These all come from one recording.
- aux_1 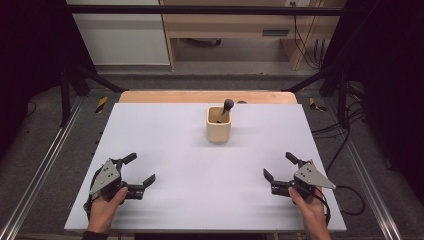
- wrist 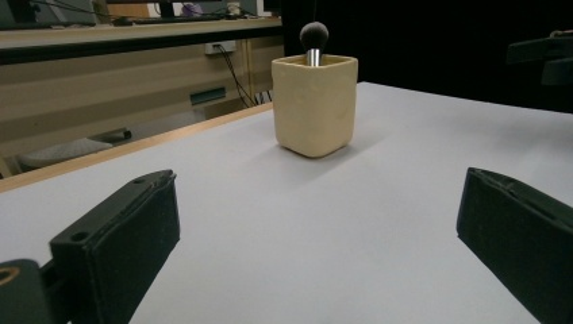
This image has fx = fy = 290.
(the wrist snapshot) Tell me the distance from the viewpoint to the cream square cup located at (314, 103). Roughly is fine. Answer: 32 centimetres
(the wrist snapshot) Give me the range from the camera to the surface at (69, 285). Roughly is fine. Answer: 5 centimetres
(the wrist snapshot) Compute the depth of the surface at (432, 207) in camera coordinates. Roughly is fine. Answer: 26 centimetres
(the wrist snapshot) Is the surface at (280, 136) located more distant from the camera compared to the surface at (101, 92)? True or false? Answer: false
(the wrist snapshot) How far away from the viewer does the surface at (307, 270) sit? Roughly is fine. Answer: 20 centimetres
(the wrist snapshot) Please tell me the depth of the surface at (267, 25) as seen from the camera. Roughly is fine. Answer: 134 centimetres
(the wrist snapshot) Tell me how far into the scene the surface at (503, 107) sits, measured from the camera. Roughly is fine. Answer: 52 centimetres
